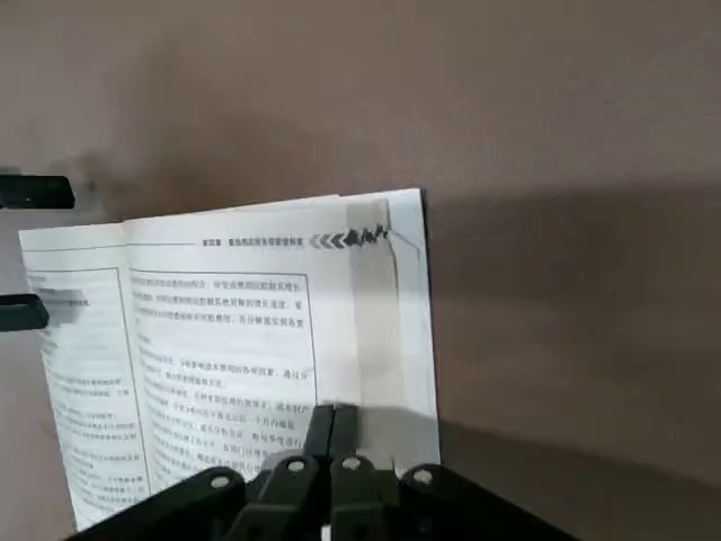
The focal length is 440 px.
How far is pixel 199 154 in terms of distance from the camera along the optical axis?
0.681 feet

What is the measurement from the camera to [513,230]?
0.399 ft

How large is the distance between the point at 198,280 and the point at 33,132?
237mm

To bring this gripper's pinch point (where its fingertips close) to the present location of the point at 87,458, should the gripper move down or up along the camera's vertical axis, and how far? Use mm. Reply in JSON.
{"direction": "down", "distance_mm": 52}

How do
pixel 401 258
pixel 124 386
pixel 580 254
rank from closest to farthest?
pixel 580 254 < pixel 401 258 < pixel 124 386

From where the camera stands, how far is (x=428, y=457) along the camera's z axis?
144 mm

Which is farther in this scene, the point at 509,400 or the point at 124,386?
the point at 124,386

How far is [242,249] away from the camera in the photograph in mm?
172

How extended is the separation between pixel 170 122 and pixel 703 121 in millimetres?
215

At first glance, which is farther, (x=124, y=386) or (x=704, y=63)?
(x=124, y=386)

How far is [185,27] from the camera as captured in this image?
7.92 inches

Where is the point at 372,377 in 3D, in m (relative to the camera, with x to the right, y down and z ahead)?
(0.004, 0.036, 0.150)

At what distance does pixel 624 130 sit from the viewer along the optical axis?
10.2 centimetres

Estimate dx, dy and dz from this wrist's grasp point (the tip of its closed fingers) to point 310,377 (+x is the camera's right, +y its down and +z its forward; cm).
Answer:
(-1.0, -1.6, 0.5)

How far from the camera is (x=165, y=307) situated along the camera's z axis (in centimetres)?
19.5

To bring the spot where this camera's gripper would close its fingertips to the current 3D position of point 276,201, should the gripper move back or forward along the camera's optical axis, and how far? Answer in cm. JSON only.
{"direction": "forward", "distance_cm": 2.2}

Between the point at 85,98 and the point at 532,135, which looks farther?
the point at 85,98

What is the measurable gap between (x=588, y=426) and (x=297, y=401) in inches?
3.87

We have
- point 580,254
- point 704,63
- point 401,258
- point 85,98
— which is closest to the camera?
point 704,63

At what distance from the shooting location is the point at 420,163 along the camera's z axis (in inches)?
5.36

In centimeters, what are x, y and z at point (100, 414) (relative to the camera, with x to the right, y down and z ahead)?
(-14.4, 7.8, 23.8)

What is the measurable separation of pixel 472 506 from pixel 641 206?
78 mm

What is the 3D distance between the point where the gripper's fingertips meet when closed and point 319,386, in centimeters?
1.5

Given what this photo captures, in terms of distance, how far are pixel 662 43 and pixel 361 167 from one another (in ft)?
0.287

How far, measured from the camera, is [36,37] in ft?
0.956

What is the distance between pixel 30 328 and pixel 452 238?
0.726 feet

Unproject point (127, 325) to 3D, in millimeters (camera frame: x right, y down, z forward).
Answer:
(-121, 27, 224)
